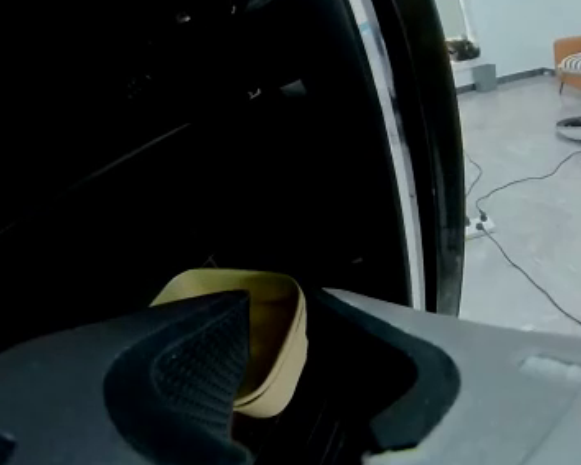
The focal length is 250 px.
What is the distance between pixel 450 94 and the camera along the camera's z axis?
0.530ft

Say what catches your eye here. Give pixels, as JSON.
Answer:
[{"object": "container", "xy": [261, 349]}, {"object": "fridge", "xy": [91, 73]}]

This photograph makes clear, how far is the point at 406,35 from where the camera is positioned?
13.6cm

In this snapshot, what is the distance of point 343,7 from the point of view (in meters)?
0.126

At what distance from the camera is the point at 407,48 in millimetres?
143

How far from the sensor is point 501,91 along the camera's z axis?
1995 millimetres

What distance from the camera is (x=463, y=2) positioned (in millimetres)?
1732
